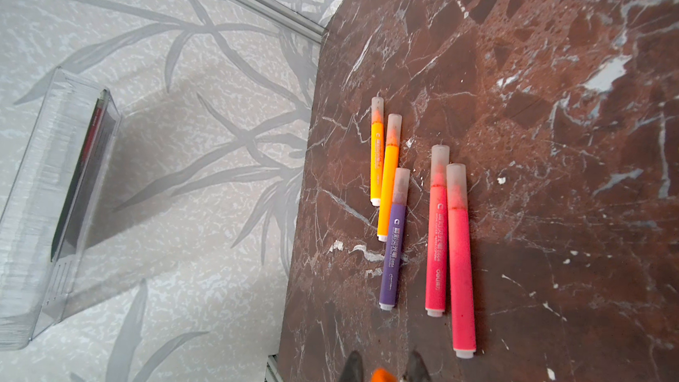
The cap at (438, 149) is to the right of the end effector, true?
yes

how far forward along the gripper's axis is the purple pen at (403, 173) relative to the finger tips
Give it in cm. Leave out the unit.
20.7

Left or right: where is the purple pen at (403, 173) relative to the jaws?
right

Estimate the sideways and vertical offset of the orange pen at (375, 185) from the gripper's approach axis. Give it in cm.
0.2 left, 3.7 down

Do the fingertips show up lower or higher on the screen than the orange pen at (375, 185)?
lower

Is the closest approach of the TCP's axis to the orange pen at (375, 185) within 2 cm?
no

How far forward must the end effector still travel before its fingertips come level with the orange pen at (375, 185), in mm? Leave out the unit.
234

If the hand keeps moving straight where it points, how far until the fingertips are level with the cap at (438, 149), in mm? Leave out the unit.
175

